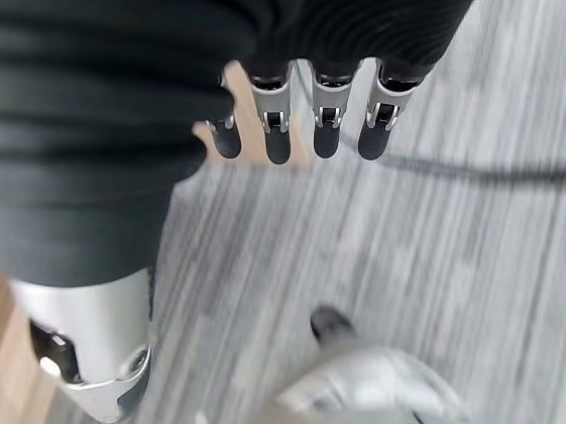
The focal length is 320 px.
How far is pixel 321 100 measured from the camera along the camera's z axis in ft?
0.515

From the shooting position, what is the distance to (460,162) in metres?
0.649

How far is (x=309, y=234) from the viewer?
2.207 feet

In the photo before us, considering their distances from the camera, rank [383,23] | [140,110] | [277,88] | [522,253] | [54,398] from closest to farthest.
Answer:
[140,110] → [383,23] → [277,88] → [522,253] → [54,398]

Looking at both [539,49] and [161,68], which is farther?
[539,49]

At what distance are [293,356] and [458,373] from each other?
0.969 ft

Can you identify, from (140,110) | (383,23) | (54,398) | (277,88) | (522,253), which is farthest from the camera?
(54,398)

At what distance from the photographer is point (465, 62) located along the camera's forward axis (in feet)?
2.257

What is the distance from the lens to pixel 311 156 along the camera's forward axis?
710mm

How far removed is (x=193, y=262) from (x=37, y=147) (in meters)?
0.697

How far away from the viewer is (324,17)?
0.230 ft

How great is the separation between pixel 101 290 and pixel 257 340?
0.637 meters

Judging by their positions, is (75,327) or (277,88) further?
(277,88)

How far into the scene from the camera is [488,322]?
58.6 cm

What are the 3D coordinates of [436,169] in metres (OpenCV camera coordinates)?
(0.299, -0.083, 0.655)

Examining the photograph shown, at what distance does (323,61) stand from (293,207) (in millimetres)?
606

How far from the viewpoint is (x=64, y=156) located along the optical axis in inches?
1.80

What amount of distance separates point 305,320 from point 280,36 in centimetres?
62.0

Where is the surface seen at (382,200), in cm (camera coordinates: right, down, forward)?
(20.0, -2.3, 66.2)

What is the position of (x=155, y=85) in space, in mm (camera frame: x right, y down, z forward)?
(-20, -20, 50)

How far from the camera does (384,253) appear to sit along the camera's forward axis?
640mm

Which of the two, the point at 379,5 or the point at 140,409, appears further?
the point at 140,409

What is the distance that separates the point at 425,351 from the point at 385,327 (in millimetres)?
77
